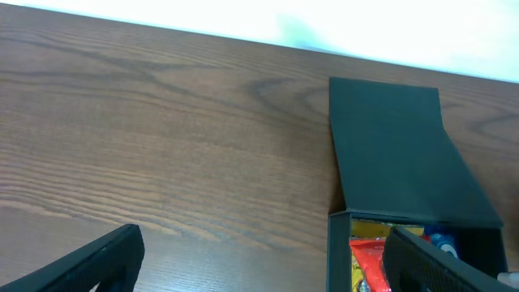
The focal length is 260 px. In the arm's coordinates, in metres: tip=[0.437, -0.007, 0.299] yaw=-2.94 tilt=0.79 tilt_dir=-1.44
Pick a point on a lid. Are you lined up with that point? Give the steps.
Lid: at (408, 179)
Where the gripper would land, going straight down: (246, 237)
Error right in the picture ≈ 0.224 m
Error up in the picture ≈ 0.078 m
Picture right, in the arm's axes = (cos(yaw), sin(yaw)) = (cos(-2.94), sin(-2.94)) = (-0.980, -0.200)
Picture up, in the arm's axes = (-sin(yaw), cos(yaw)) = (0.200, -0.980)
Move = error right · picture right + error up · picture up = 0.224 · (-0.980, -0.200) + 0.078 · (0.200, -0.980) = (-0.204, -0.121) m
Goal = tip + move = (0.437, -0.007) + (-0.204, -0.121) = (0.233, -0.128) m
Length of the move = √((-0.204)² + (-0.121)²) = 0.237 m
Lined up (within 0.02 m)? 0.237 ≥ 0.02, so no
